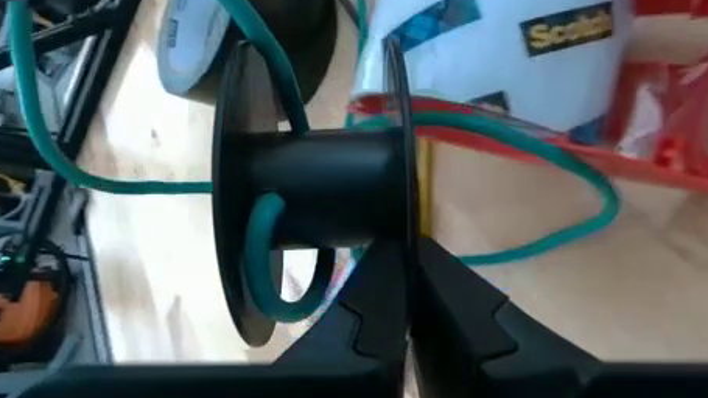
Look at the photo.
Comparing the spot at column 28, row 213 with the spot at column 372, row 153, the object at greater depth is the spot at column 28, row 213.
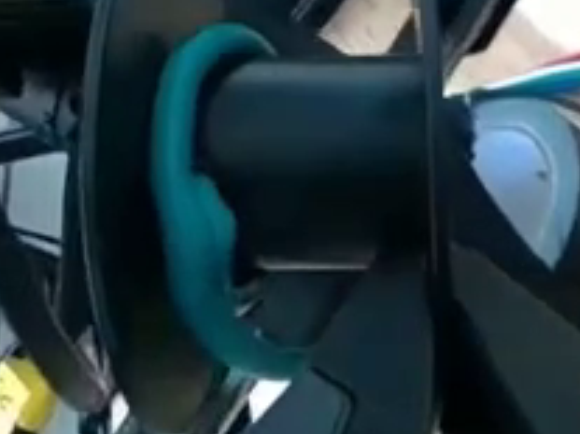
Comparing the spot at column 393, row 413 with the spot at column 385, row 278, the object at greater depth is the spot at column 385, row 278.
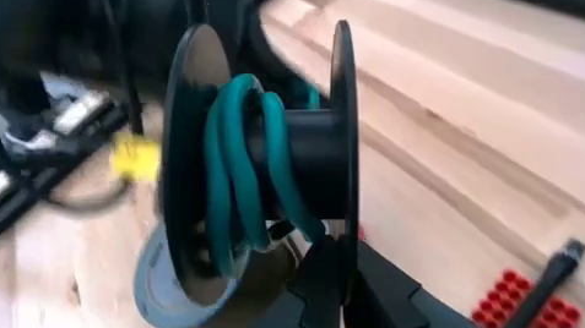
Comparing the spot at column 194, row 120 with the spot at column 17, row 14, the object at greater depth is the spot at column 17, row 14.
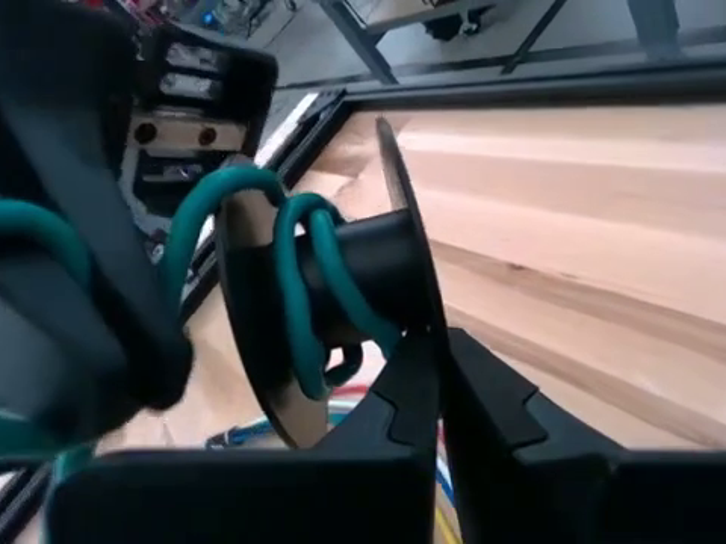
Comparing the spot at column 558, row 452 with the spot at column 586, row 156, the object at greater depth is the spot at column 586, row 156.
